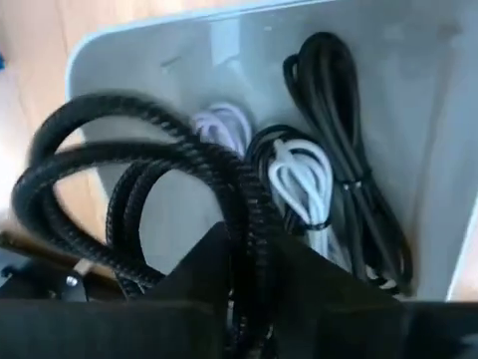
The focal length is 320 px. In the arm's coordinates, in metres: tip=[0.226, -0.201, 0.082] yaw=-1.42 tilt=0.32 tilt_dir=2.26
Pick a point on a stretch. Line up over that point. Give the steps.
Stretch: pixel (253, 234)
Going straight down, the gripper lands at: (272, 142)
Offset right in the picture ≈ 0.006 m (measured in the arm's xy plane; from this camera angle, the point appears left of the landing spot)
Offset up in the picture ≈ 0.015 m (measured in the arm's xy plane; from this camera angle, the point appears below the landing spot)
Picture right, in the arm's axes = (cos(yaw), sin(yaw)) = (cos(-1.42), sin(-1.42)) = (0.150, -0.989)
Picture up, in the arm's axes = (-sin(yaw), cos(yaw)) = (0.989, 0.150)
Move = offset right × picture right + offset up × picture up = 0.006 × (0.150, -0.989) + 0.015 × (0.989, 0.150) = (0.016, -0.004) m
Target = tip + move = (0.226, -0.201) + (0.016, -0.004) = (0.242, -0.205) m
Length of the move = √(0.016² + (-0.004)²) = 0.016 m
Lined up before the move (within 0.02 m)? 0.016 < 0.02, so yes
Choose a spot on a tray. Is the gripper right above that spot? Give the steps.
Tray: pixel (447, 119)
Going straight down, the gripper lands at: (272, 142)
Offset right in the picture ≈ 0.086 m
Offset up in the picture ≈ 0.018 m
Picture right, in the arm's axes = (cos(yaw), sin(yaw)) = (cos(-1.42), sin(-1.42)) = (0.150, -0.989)
Picture up, in the arm's axes = (-sin(yaw), cos(yaw)) = (0.989, 0.150)
Move = offset right × picture right + offset up × picture up = 0.086 × (0.150, -0.989) + 0.018 × (0.989, 0.150) = (0.031, -0.082) m
Target = tip + move = (0.226, -0.201) + (0.031, -0.082) = (0.257, -0.283) m
Length of the move = √(0.031² + (-0.082)²) = 0.088 m
Lined up (within 0.02 m)? 0.088 ≥ 0.02, so no
